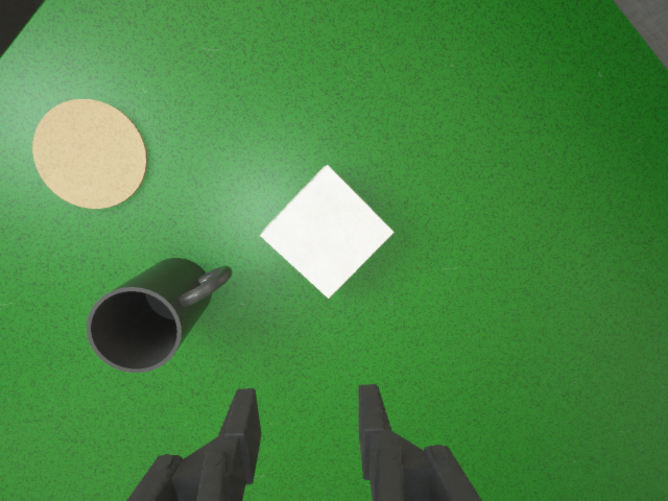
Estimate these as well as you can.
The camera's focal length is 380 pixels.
**Question:** The box at [327, 232] and the coaster at [90, 153]: distance? Give it in cm.
**Answer:** roughly 22.7 cm

**Question:** What's the range from the camera to the spot at [418, 149]? Give it in cm.
**Answer:** roughly 38.1 cm

**Question:** Does the coaster at [90, 153] lie farther from the camera than the spot at [603, 207]? (Y/N)
**Answer:** N

**Question:** Report the point-to-point distance between the spot at [425, 58] and the mug at [145, 319]. Give it in cm.
**Answer:** roughly 36.0 cm

**Question:** the depth at the box at [327, 232]? Give it in cm.
**Answer:** roughly 33.7 cm

**Question:** Distance from camera: which is greater, the mug at [145, 319] or the spot at [603, 475]?
**Answer:** the spot at [603, 475]

**Question:** distance from camera to the spot at [425, 58]? Give it in cm.
**Answer:** roughly 36.6 cm

**Question:** In this picture, how far from the camera is the spot at [547, 347]? Give it in cm.
**Answer:** roughly 43.5 cm

